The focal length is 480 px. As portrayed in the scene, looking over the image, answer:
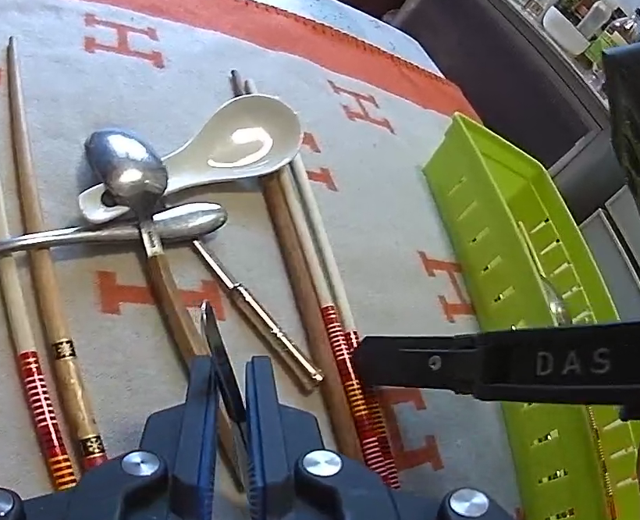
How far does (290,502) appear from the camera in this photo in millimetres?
79

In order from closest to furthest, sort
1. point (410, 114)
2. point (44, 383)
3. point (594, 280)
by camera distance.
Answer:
1. point (44, 383)
2. point (594, 280)
3. point (410, 114)

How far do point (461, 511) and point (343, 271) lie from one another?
0.511 ft

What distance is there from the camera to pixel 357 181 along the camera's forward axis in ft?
0.889

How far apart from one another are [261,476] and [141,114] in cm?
17.9

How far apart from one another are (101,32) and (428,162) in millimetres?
238

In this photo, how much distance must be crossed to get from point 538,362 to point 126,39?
9.90 inches

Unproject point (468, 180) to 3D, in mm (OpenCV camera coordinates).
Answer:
(94, -48, 288)

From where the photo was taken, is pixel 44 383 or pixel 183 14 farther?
pixel 183 14

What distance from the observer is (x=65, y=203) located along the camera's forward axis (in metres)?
0.157

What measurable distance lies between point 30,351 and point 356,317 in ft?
0.440

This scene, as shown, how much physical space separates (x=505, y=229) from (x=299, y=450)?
204 mm

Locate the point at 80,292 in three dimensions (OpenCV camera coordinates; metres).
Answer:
(-0.078, 0.011, 0.143)

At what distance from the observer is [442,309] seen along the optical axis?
0.249m

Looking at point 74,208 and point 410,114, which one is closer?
point 74,208

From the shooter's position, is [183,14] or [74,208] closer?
[74,208]

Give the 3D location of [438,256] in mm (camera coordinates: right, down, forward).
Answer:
(70, -2, 276)

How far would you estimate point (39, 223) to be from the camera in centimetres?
14.3

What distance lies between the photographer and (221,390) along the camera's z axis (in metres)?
0.115

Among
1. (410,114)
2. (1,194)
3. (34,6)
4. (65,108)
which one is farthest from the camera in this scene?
(410,114)

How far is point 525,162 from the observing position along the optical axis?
35.5 cm

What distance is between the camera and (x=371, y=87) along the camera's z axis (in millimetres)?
366

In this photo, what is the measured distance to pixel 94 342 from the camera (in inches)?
5.38
